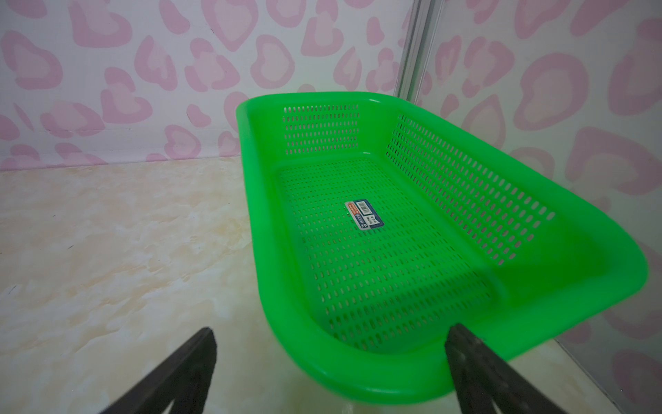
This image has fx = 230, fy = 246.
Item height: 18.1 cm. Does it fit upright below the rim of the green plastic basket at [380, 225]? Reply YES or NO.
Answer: NO
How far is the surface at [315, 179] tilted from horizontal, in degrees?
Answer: 3
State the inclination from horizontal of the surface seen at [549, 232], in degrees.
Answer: 89
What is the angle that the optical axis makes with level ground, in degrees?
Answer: 38
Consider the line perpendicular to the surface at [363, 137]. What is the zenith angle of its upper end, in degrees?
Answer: 84
